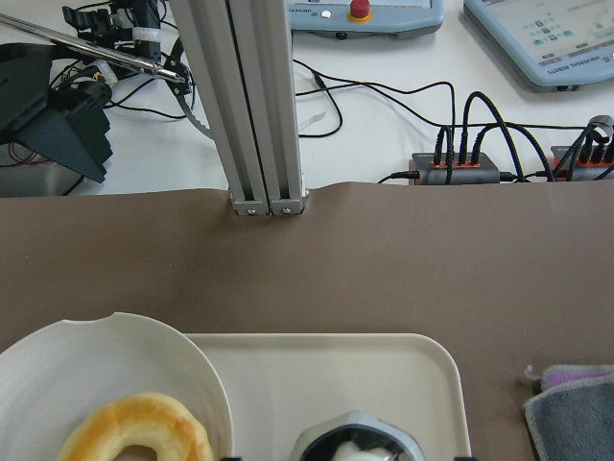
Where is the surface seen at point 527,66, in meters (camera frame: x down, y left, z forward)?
(-0.223, -0.301, 0.609)

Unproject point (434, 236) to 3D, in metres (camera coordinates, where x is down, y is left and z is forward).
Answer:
(0.007, -0.115, 0.405)

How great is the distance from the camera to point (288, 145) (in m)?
0.336

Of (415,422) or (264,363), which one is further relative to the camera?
(264,363)

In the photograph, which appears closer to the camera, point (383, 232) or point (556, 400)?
point (556, 400)

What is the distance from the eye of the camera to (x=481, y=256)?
39.3 centimetres

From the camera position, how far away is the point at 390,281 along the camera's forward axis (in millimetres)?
385

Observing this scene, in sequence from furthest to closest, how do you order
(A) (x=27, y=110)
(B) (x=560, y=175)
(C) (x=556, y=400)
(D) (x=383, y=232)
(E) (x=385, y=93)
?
(E) (x=385, y=93) → (B) (x=560, y=175) → (A) (x=27, y=110) → (D) (x=383, y=232) → (C) (x=556, y=400)

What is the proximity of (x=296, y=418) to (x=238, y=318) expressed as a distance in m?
0.093

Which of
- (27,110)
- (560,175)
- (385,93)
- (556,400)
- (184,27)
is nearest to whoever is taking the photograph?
(184,27)

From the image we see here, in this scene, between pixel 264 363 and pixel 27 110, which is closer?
pixel 264 363

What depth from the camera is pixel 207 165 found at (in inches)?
22.95

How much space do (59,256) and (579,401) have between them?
449mm

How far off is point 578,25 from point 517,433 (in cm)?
59.8

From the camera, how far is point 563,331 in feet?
1.179

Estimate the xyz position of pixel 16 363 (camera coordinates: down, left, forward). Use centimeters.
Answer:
(9.9, 21.5, 32.6)

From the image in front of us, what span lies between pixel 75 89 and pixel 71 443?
16.63 inches

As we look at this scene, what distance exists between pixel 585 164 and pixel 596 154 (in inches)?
0.61

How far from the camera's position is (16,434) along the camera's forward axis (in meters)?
0.320

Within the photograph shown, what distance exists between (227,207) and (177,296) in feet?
0.313

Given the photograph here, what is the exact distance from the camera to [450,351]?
0.355 m

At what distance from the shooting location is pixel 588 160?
1.703 ft

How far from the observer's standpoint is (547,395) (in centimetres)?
32.4
